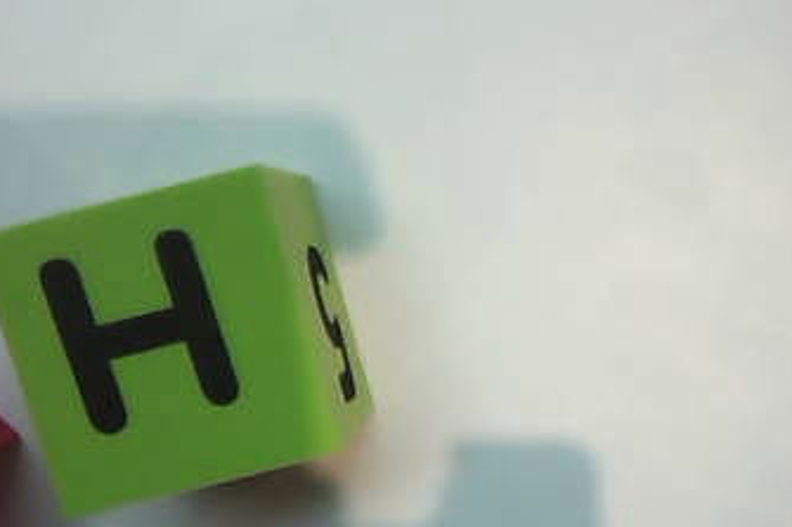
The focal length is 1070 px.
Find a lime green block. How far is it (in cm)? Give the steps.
Location: (176, 324)
Edges: (139, 195), (214, 481)
Apparent size = √((214 - 139)² + (481 - 195)²) = 296 px
Real size ≈ 5.0 cm
Distance = focal length × real size / apparent size = 1070 × 5.0 / 296 = 18.1 cm
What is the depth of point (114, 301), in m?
0.183
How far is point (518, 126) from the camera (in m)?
0.229
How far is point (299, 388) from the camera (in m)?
0.186
